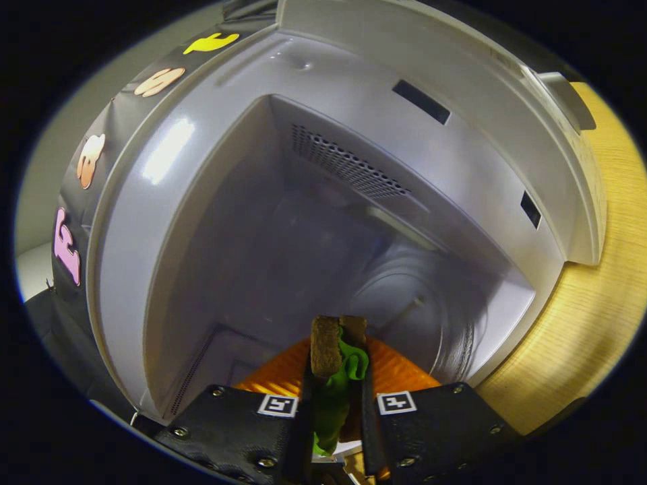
the surface at (288,360)–the surface at (487,368) distance - 122 millimetres
camera proximity the surface at (259,380) vs the surface at (288,360) - the surface at (259,380)
estimated 3D distance, the food located at (326,347) to the surface at (515,327) - 110 millimetres
estimated depth of the food located at (326,347) - 98 millimetres
